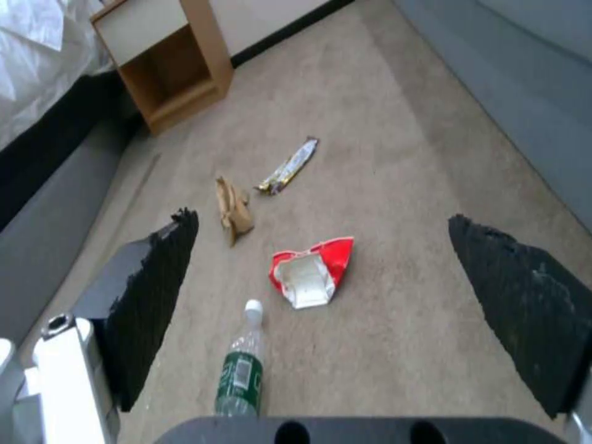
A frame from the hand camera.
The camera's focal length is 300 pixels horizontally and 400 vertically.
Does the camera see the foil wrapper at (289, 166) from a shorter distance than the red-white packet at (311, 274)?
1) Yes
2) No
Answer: 2
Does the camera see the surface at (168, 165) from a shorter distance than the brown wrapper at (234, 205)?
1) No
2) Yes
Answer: 1
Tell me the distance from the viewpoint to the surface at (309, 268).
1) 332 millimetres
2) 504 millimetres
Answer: 2
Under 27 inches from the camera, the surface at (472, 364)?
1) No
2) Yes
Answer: 2
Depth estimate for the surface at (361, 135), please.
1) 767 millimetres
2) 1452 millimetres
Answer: 1
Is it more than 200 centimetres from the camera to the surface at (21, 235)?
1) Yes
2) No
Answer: 2
